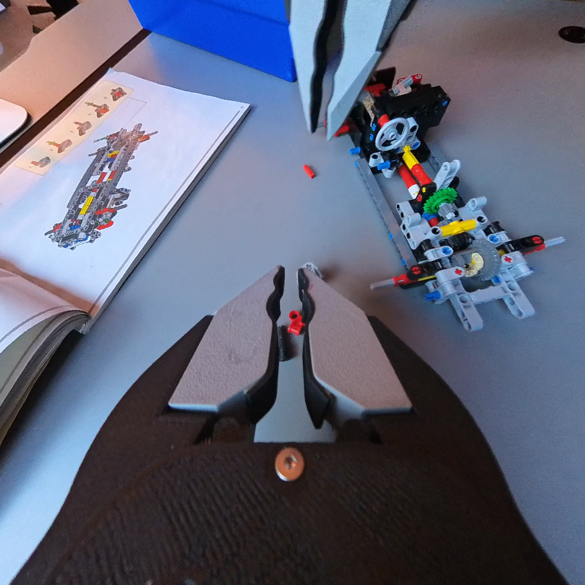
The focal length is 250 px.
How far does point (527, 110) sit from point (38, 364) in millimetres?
463

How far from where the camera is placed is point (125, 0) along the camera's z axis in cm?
38.8

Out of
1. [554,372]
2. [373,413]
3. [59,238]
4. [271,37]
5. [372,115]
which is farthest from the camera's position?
[271,37]

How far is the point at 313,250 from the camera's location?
0.652 ft

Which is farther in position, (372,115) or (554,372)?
(372,115)

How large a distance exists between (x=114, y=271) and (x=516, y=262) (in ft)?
0.950

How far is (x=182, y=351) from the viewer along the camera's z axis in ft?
0.262

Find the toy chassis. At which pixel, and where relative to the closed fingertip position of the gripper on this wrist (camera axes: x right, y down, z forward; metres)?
[443, 202], offset (0.108, -0.049, 0.024)

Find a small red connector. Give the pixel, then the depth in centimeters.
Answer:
(296,322), 17.2 centimeters

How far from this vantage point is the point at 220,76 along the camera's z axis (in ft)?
0.970

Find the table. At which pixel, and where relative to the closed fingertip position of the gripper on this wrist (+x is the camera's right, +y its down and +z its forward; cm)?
(253, 221), offset (-3.4, -4.7, 6.1)

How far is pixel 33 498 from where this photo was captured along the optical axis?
0.147 m

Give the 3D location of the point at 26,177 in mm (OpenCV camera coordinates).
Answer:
(-265, -115, 244)

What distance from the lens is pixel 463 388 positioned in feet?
0.507

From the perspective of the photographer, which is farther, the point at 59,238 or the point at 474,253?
the point at 59,238

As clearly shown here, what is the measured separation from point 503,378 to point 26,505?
30.1cm

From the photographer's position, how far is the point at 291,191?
223 millimetres

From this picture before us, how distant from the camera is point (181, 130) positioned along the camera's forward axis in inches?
10.18

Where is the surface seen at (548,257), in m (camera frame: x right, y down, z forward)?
(0.191, -0.026, 0.183)

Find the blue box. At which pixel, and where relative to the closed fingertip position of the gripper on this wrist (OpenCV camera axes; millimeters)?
(221, 34), offset (-81, -281, 130)

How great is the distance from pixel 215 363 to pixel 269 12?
32.5 centimetres

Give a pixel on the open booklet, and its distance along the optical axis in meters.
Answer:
(142, 177), 0.236 meters
